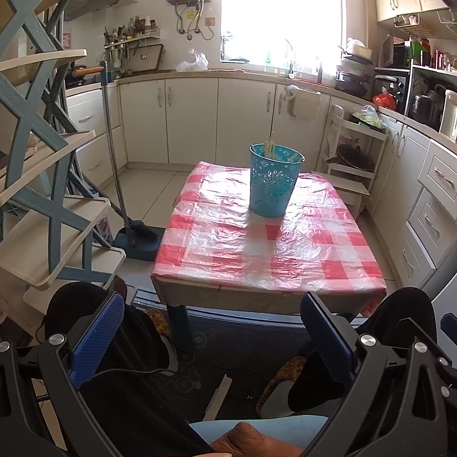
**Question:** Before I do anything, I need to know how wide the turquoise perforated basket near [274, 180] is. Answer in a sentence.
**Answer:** The turquoise perforated basket near [274, 180] is roughly 11.5cm across.

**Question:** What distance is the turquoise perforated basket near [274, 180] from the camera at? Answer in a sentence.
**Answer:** The camera's distance to the turquoise perforated basket near [274, 180] comes out to 47.5cm.

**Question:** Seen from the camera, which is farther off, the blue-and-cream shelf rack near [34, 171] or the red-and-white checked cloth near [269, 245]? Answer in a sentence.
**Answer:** Between the blue-and-cream shelf rack near [34, 171] and the red-and-white checked cloth near [269, 245], the more distant from the lens is the red-and-white checked cloth.

